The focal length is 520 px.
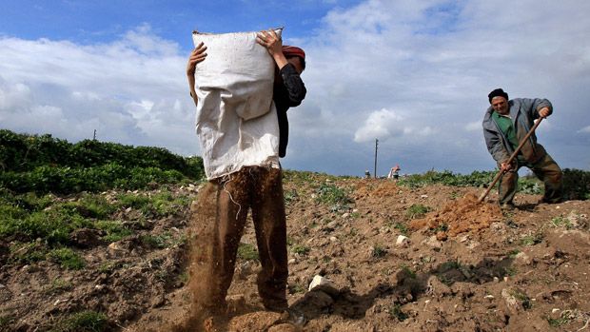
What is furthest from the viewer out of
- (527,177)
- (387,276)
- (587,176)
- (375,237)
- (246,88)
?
(527,177)

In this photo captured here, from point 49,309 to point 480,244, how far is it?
4.04 m

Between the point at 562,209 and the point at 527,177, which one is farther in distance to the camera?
the point at 527,177

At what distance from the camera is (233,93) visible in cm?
336

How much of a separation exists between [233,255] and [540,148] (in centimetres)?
487

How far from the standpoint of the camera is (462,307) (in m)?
3.94

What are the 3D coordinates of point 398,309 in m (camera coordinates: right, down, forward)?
(0.78, 1.08, 3.92)

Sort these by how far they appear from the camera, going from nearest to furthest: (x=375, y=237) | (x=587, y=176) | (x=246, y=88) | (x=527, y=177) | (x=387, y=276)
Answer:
(x=246, y=88)
(x=387, y=276)
(x=375, y=237)
(x=587, y=176)
(x=527, y=177)

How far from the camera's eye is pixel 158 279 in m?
4.85

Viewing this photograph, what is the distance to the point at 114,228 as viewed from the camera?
21.1ft

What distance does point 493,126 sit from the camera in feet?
21.9

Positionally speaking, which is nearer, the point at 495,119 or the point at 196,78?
the point at 196,78

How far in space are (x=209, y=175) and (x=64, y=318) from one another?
1696mm

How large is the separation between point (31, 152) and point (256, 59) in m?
9.67

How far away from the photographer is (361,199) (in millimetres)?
8359

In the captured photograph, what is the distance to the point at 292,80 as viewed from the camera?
331 cm

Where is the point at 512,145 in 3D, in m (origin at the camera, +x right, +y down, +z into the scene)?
(2.77, -0.27, 6.64)

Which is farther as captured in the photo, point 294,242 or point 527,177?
point 527,177

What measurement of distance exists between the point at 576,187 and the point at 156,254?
19.7 ft

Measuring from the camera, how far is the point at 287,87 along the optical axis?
10.9ft

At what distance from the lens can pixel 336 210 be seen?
298 inches

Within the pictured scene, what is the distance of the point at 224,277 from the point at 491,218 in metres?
3.67

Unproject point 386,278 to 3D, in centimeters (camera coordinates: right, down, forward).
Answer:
(81, 99, 457)
